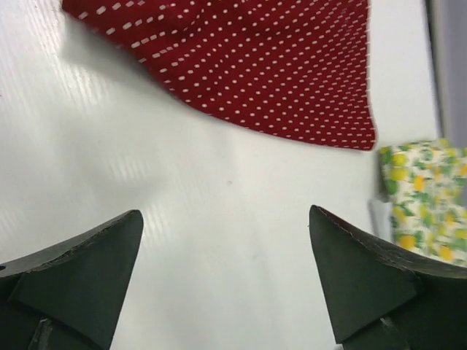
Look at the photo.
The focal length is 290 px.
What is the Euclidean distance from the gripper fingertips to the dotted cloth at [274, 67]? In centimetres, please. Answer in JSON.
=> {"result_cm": 23}
